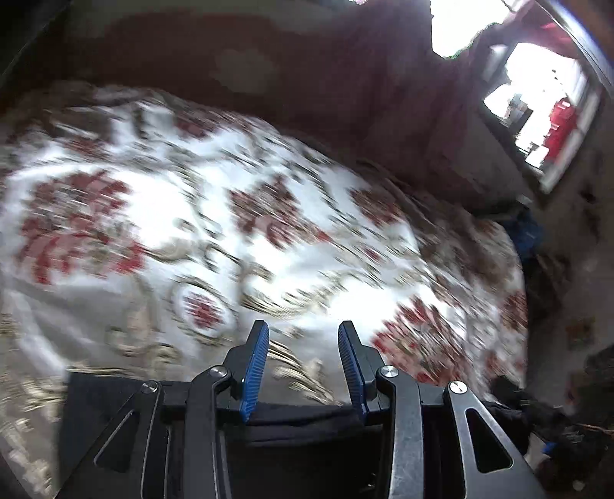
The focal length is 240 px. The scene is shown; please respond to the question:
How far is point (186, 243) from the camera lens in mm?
219

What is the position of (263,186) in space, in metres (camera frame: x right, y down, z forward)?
(-0.061, -0.126, 0.351)

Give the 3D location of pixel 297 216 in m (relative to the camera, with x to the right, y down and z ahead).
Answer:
(-0.008, -0.076, 0.353)

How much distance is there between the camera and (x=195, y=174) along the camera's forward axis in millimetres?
283

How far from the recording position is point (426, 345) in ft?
0.703

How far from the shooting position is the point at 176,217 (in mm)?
220

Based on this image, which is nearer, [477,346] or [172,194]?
[172,194]

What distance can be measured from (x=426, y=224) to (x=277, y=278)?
0.509 m

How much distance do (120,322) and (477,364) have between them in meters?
0.638

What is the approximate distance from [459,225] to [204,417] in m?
0.964

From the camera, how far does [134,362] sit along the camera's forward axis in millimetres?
136

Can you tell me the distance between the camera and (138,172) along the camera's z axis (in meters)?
0.212

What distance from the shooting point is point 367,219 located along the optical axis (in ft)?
1.493

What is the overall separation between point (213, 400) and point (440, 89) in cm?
91.5

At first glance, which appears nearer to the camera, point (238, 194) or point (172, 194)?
point (172, 194)

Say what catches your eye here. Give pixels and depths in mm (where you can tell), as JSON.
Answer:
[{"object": "flowered bedspread", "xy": [153, 207], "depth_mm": 204}, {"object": "bright window", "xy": [537, 107]}, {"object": "dark garment", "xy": [96, 399]}]

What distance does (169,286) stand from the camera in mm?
185
